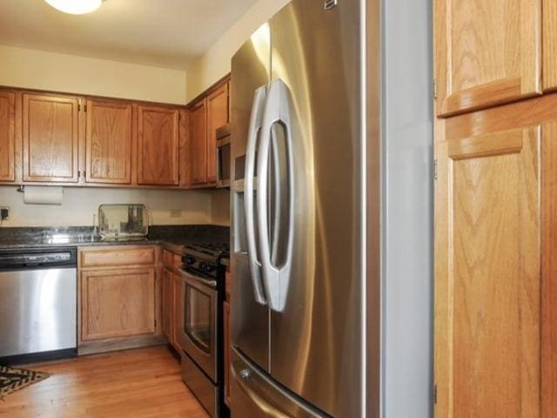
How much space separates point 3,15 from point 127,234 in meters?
2.00

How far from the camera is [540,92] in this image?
2.62 ft

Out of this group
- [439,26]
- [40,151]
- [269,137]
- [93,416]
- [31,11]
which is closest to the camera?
[439,26]

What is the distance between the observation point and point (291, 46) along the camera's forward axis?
1.26 metres

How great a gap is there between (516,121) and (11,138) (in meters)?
3.78

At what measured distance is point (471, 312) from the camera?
93 centimetres

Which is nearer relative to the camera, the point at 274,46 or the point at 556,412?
the point at 556,412

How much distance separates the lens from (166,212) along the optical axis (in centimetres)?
431

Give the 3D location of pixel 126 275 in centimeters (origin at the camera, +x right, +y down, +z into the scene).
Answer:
(-128, 56, 359)

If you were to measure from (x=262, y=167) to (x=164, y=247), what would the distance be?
258 cm

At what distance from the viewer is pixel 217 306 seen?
2287 millimetres

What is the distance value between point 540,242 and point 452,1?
0.56 metres

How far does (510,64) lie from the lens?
846 millimetres

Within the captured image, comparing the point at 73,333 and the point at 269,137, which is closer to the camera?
the point at 269,137

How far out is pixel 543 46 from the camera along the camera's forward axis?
0.79 m

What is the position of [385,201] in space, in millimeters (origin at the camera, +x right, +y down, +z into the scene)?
(249, -17, 984)

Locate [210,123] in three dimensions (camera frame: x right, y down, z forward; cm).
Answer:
(-56, -70, 347)

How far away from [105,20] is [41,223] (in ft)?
6.22

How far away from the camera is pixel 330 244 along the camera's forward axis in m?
1.09

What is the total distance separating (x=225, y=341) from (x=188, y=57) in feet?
8.83

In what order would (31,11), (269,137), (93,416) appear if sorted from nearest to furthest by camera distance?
(269,137) → (93,416) → (31,11)

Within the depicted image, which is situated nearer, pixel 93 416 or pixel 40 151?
pixel 93 416

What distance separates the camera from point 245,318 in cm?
158
